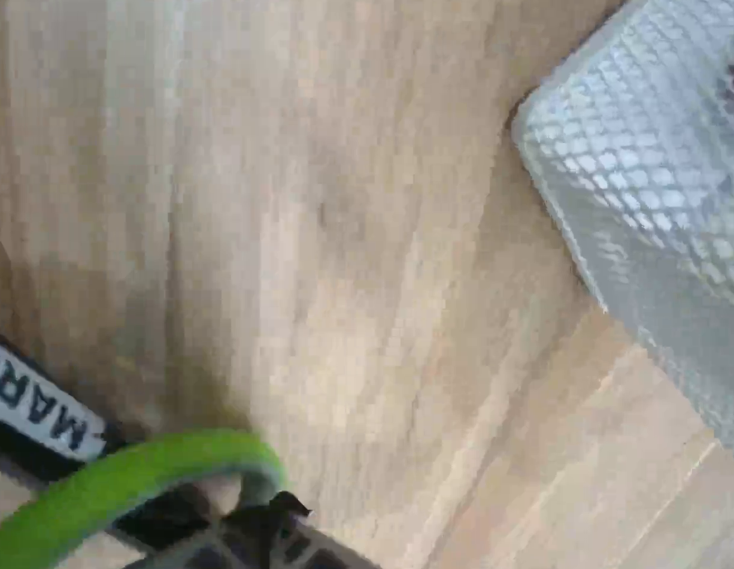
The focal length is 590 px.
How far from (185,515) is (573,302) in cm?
11.1

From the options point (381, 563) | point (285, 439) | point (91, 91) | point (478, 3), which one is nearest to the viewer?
point (91, 91)

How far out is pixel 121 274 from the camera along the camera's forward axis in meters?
0.094

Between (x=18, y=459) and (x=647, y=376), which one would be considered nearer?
(x=18, y=459)

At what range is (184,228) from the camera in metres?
0.096

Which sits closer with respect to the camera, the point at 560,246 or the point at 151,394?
the point at 151,394

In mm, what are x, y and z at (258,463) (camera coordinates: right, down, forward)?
(-22, 37, 119)

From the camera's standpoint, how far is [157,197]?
0.091 metres

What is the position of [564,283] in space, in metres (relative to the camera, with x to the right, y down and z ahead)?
(0.050, -0.001, 0.152)

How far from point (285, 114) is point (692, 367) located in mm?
90

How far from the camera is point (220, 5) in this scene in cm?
8.1

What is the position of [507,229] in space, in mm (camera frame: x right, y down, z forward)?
(31, -12, 133)

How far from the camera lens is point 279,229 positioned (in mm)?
105

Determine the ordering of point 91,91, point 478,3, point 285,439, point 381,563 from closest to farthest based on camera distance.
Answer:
1. point 91,91
2. point 478,3
3. point 285,439
4. point 381,563

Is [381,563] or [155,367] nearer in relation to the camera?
[155,367]

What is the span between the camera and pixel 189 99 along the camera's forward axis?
0.282ft

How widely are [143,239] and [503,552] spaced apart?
8.13 inches

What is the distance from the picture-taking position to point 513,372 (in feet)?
0.534

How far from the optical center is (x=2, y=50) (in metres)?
0.070

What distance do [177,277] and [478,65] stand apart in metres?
0.064

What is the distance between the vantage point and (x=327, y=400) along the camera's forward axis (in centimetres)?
13.4

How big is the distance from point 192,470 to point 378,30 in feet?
0.270

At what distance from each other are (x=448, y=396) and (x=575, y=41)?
0.285ft
